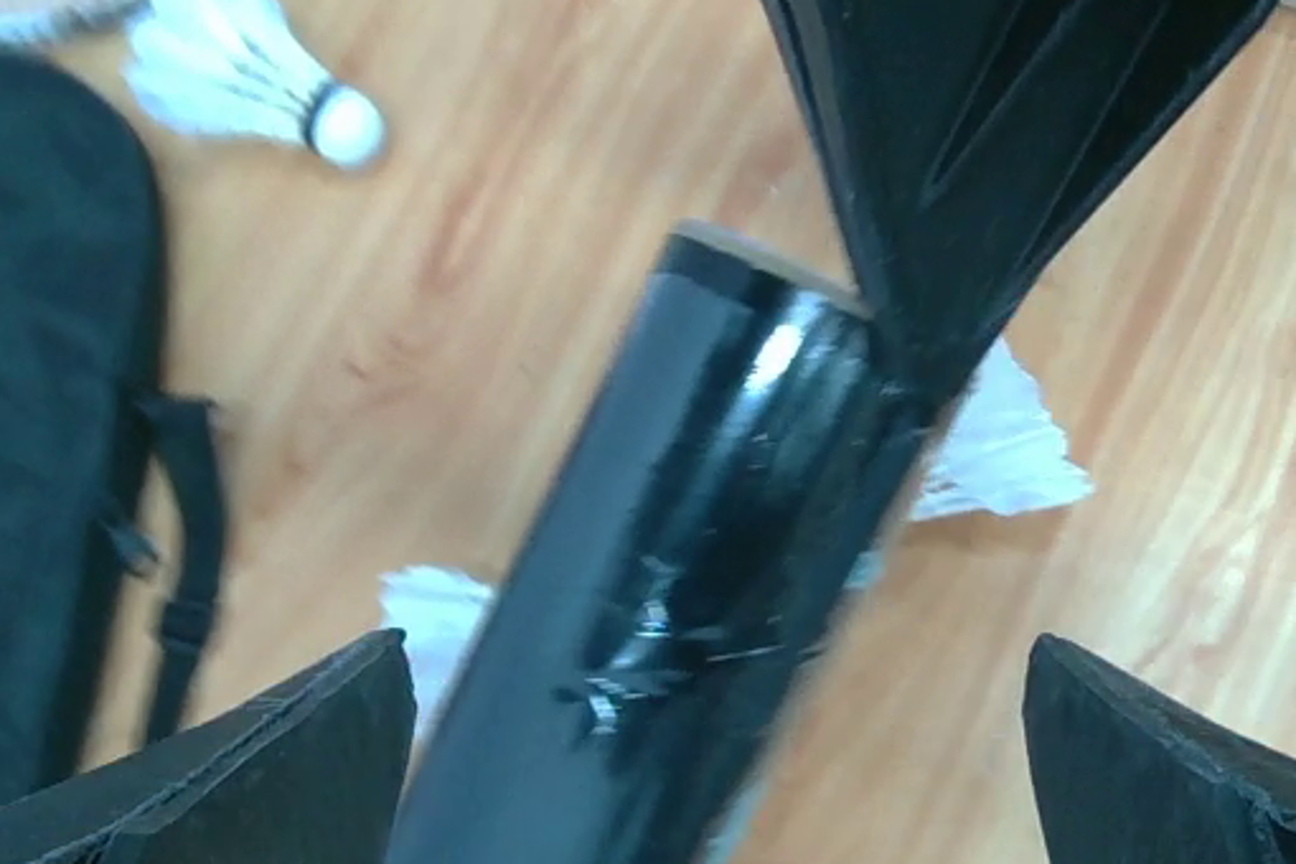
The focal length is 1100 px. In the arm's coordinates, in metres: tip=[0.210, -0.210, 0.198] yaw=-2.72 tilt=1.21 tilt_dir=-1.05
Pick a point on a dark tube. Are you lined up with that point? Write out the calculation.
Dark tube: at (748, 445)
Where the gripper would land, going straight down: (791, 719)
Offset right in the image ≈ -0.001 m
Offset up in the image ≈ 0.042 m
Image right, in the arm's axes = (cos(yaw), sin(yaw)) = (cos(-2.72), sin(-2.72)) = (-0.912, -0.409)
Image up, in the arm's axes = (-sin(yaw), cos(yaw)) = (0.409, -0.912)
Move = offset right × image right + offset up × image up = -0.001 × (-0.912, -0.409) + 0.042 × (0.409, -0.912) = (0.018, -0.038) m
Goal = tip + move = (0.210, -0.210) + (0.018, -0.038) = (0.228, -0.248) m
Length of the move = √(0.018² + (-0.038)²) = 0.042 m
Lined up (within 0.02 m)? 0.042 ≥ 0.02, so no
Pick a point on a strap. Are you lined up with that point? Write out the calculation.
Strap: at (186, 451)
Where the gripper would land, going straight down: (791, 719)
Offset right in the image ≈ -0.227 m
Offset up in the image ≈ 0.110 m
Image right, in the arm's axes = (cos(yaw), sin(yaw)) = (cos(-2.72), sin(-2.72)) = (-0.912, -0.409)
Image up, in the arm's axes = (-sin(yaw), cos(yaw)) = (0.409, -0.912)
Move = offset right × image right + offset up × image up = -0.227 × (-0.912, -0.409) + 0.110 × (0.409, -0.912) = (0.252, -0.007) m
Goal = tip + move = (0.210, -0.210) + (0.252, -0.007) = (0.462, -0.217) m
Length of the move = √(0.252² + (-0.007)²) = 0.252 m
Lined up (within 0.02 m)? 0.252 ≥ 0.02, so no
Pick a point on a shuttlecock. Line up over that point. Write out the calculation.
Shuttlecock: at (224, 74)
Where the gripper would land, going straight down: (791, 719)
Offset right in the image ≈ -0.218 m
Offset up in the image ≈ 0.245 m
Image right, in the arm's axes = (cos(yaw), sin(yaw)) = (cos(-2.72), sin(-2.72)) = (-0.912, -0.409)
Image up, in the arm's axes = (-sin(yaw), cos(yaw)) = (0.409, -0.912)
Move = offset right × image right + offset up × image up = -0.218 × (-0.912, -0.409) + 0.245 × (0.409, -0.912) = (0.299, -0.134) m
Goal = tip + move = (0.210, -0.210) + (0.299, -0.134) = (0.509, -0.344) m
Length of the move = √(0.299² + (-0.134)²) = 0.328 m
Already lined up (within 0.02 m)? 0.328 ≥ 0.02, so no
